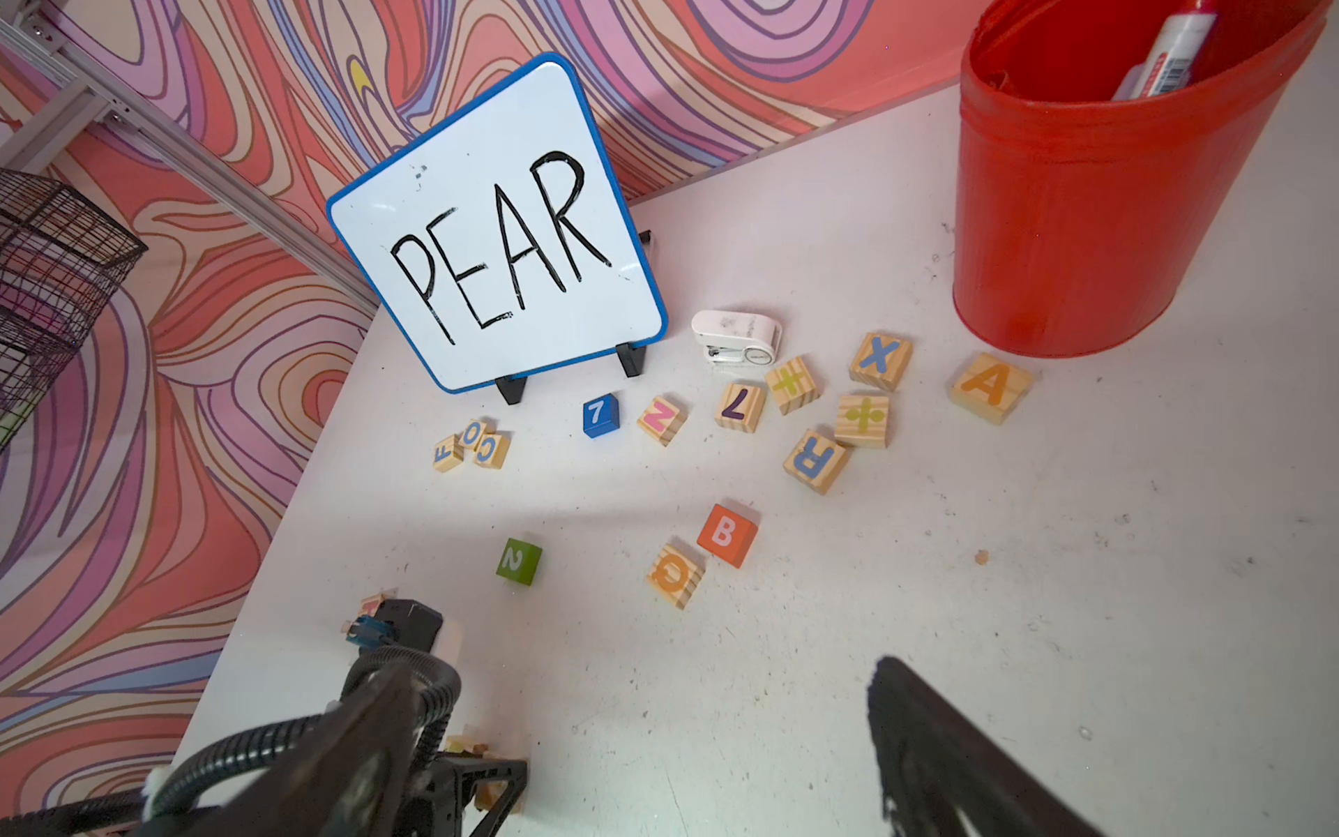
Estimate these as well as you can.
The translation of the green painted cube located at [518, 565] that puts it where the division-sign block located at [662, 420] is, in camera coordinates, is 12 centimeters right, 11 centimeters up and 0 centimeters back.
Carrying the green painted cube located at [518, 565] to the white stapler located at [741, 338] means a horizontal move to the right in the frame.
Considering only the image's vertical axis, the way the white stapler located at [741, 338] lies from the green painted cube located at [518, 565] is up.
